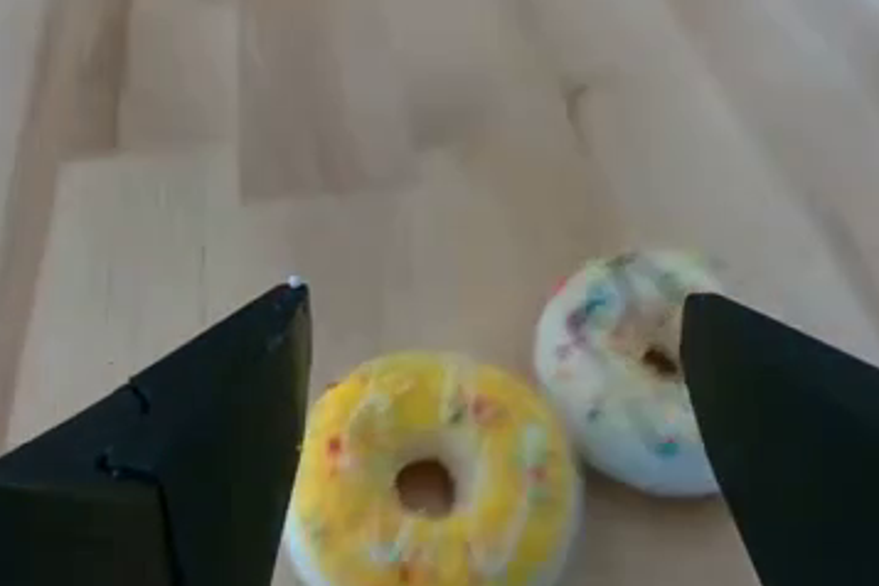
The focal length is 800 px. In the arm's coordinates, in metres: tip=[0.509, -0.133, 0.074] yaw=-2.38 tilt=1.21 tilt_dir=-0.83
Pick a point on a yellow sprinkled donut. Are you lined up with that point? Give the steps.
Yellow sprinkled donut: pixel (392, 560)
Where the gripper would land if lowered straight down: (488, 448)
Gap right in the picture ≈ -0.015 m
Gap up in the picture ≈ -0.017 m
Picture right, in the arm's axes = (cos(yaw), sin(yaw)) = (cos(-2.38), sin(-2.38)) = (-0.724, -0.690)
Picture up, in the arm's axes = (-sin(yaw), cos(yaw)) = (0.690, -0.724)
Move = gap right × picture right + gap up × picture up = -0.015 × (-0.724, -0.690) + (-0.017) × (0.690, -0.724) = (-0.001, 0.023) m
New position = tip + move = (0.509, -0.133) + (-0.001, 0.023) = (0.508, -0.110) m
Length of the move = √((-0.001)² + 0.023²) = 0.023 m
Lined up (within 0.02 m)? 0.023 ≥ 0.02, so no
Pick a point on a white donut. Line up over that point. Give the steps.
White donut: pixel (606, 358)
Where the gripper would land if lowered straight down: (488, 448)
Gap right in the picture ≈ 0.022 m
Gap up in the picture ≈ 0.017 m
Picture right, in the arm's axes = (cos(yaw), sin(yaw)) = (cos(-2.38), sin(-2.38)) = (-0.724, -0.690)
Picture up, in the arm's axes = (-sin(yaw), cos(yaw)) = (0.690, -0.724)
Move = gap right × picture right + gap up × picture up = 0.022 × (-0.724, -0.690) + 0.017 × (0.690, -0.724) = (-0.004, -0.027) m
New position = tip + move = (0.509, -0.133) + (-0.004, -0.027) = (0.505, -0.160) m
Length of the move = √((-0.004)² + (-0.027)²) = 0.027 m
Lined up before moving (within 0.02 m)? 0.027 ≥ 0.02, so no
